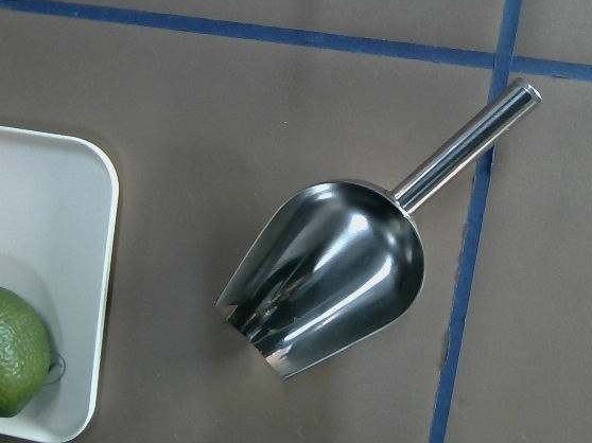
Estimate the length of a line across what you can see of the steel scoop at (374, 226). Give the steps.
Actual size ≈ 23.3 cm
Edges: (255, 346), (522, 79)
Size in the image = sqrt((522 - 255)^2 + (346 - 79)^2) = 378 px
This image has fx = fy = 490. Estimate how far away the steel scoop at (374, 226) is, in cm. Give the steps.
Distance from the camera = focal length * actual size / size in the image = 490 * 23.3 / 378 = 30.2 cm
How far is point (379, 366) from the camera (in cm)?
33.8
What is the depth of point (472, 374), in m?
0.33
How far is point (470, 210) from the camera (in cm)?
32.3
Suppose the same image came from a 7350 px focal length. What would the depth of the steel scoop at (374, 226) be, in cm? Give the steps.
Distance from the camera = focal length * actual size / size in the image = 7350 * 23.3 / 378 = 453.1 cm
